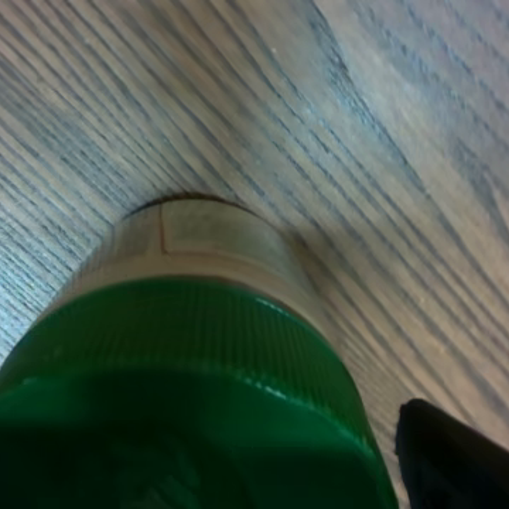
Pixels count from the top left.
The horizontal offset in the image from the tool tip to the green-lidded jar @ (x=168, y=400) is 5 mm to the left.
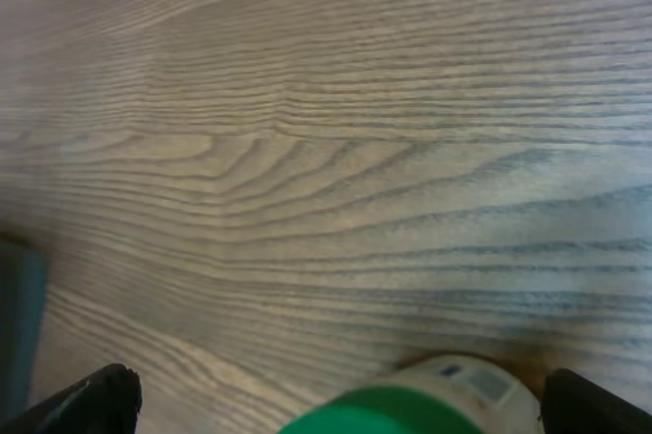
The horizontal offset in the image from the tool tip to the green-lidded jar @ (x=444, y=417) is 21 mm to the right.
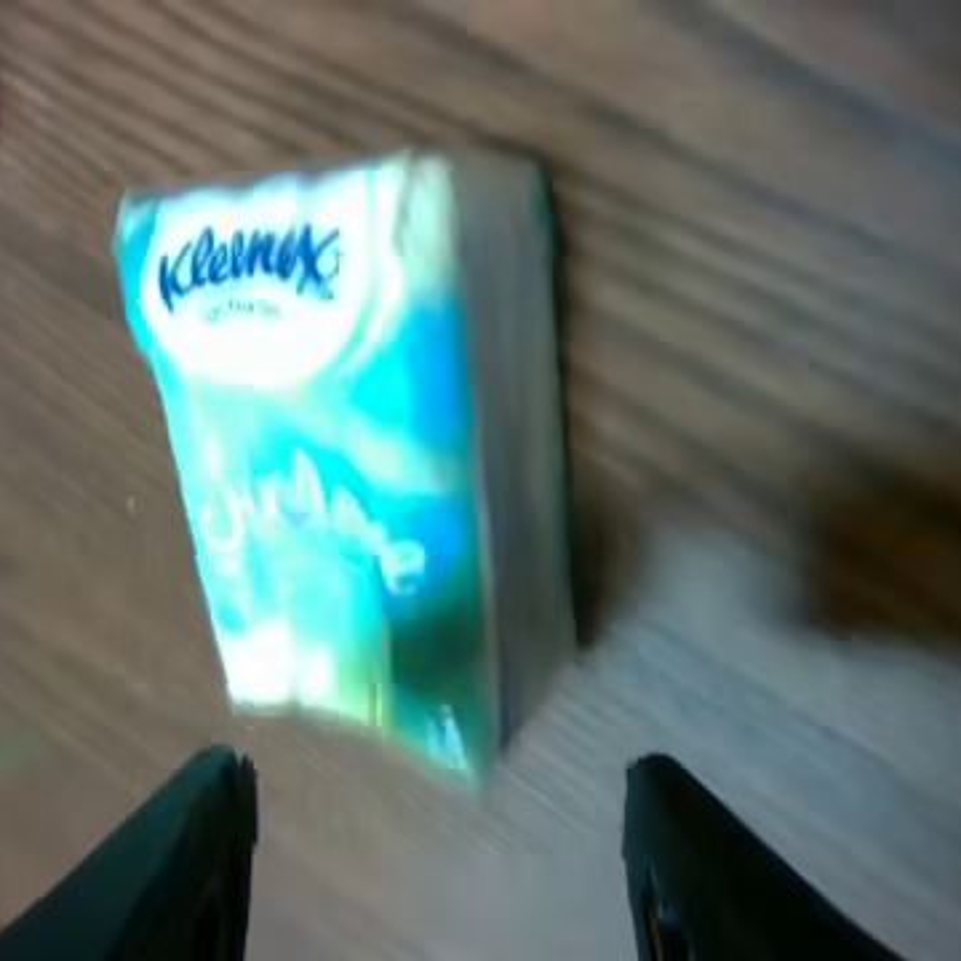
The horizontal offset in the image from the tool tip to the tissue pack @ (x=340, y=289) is 12 mm to the left.
